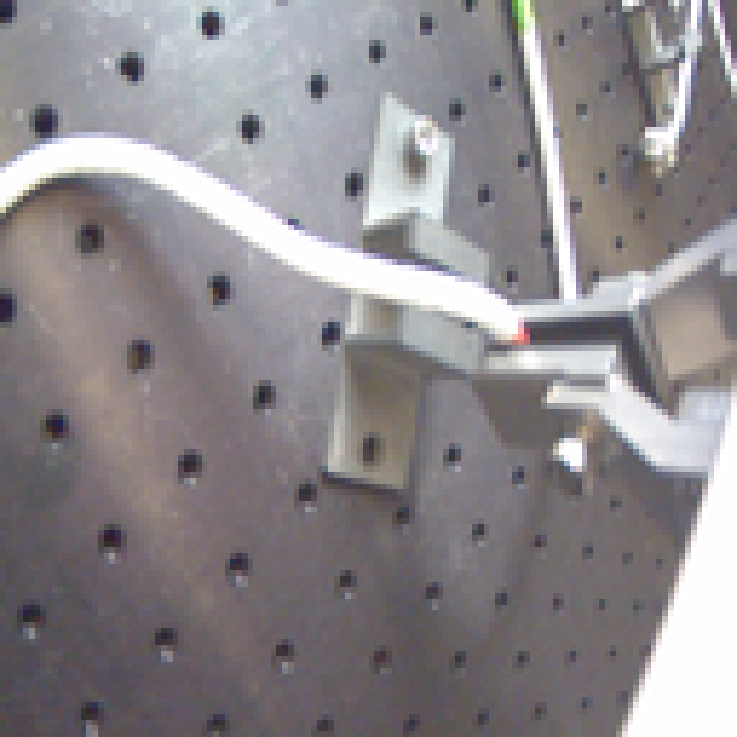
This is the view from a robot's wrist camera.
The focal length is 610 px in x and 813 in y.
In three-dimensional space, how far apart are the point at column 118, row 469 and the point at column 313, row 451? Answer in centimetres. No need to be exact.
approx. 6 cm
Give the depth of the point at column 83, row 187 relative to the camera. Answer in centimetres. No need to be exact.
approx. 13 cm
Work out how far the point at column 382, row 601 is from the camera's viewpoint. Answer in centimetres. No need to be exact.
approx. 18 cm
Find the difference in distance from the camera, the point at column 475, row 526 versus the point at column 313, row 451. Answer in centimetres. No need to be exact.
approx. 4 cm
